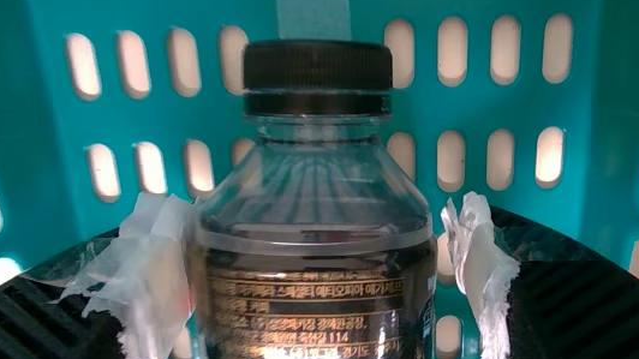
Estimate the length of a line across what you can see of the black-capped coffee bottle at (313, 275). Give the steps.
Actual span ~ 5.4 cm
Endpoints: (202, 275), (434, 275)
Span in the image = 434 - 202 = 232 px
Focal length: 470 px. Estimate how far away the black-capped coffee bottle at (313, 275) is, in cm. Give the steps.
Depth = focal length * actual span / span in the image = 470 * 5.4 / 232 = 10.9 cm
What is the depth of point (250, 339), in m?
0.10
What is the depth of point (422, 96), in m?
0.16
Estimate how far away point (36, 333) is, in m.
0.08
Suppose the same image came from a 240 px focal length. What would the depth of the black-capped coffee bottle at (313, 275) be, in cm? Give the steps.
Depth = focal length * actual span / span in the image = 240 * 5.4 / 232 = 5.6 cm
